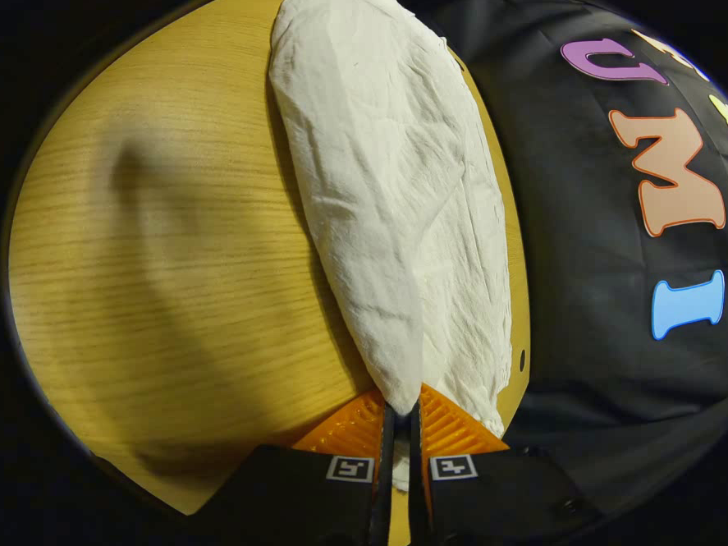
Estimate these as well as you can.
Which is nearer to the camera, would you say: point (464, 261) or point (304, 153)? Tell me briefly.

Looks like point (304, 153).

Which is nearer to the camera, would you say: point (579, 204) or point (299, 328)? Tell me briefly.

Looks like point (299, 328).

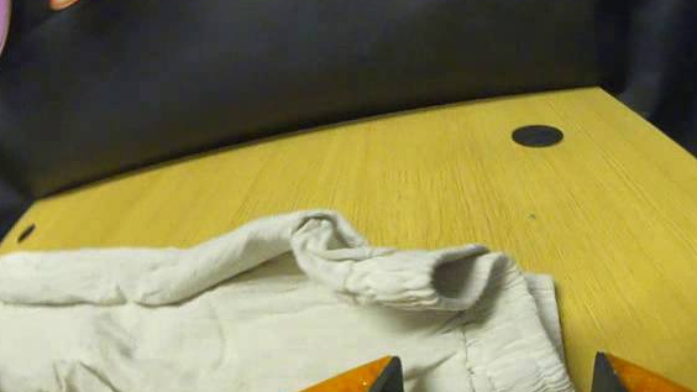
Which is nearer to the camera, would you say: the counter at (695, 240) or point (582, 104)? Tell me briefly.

Looks like the counter at (695, 240).

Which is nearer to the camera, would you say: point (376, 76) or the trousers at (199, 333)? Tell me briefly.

Looks like the trousers at (199, 333).

